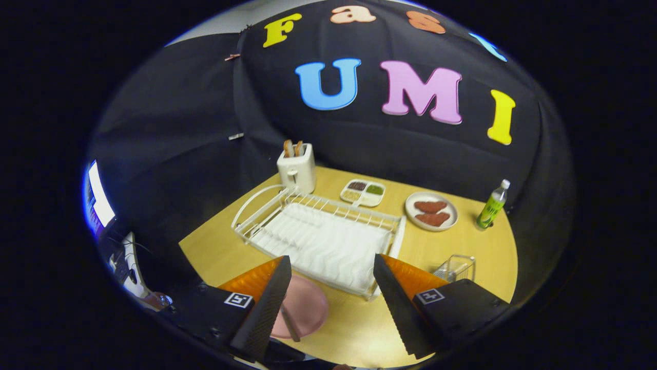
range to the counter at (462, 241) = 15.3 in
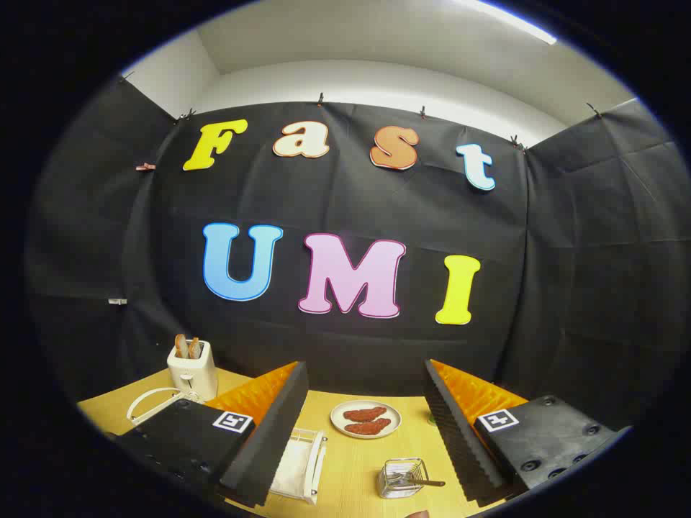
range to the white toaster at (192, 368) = 18.2 in
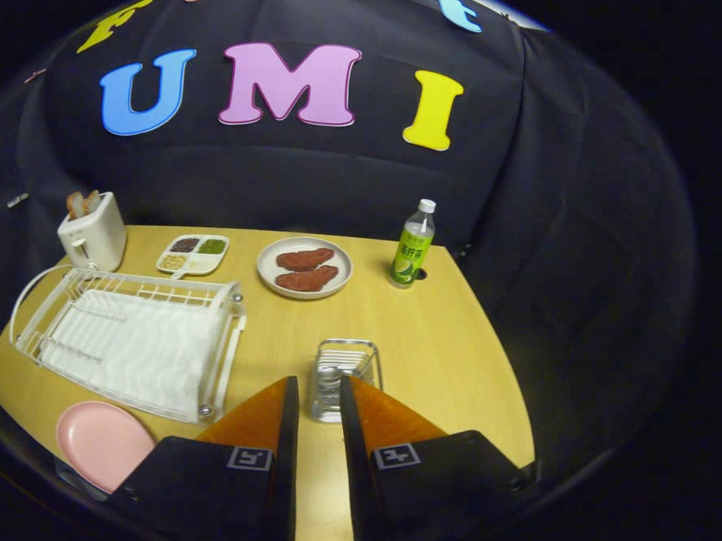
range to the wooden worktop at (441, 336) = 18.6 in
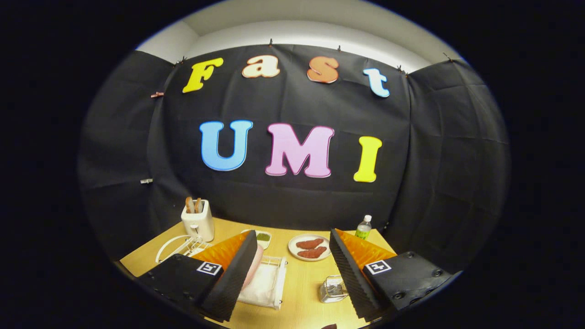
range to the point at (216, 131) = 28.0 in
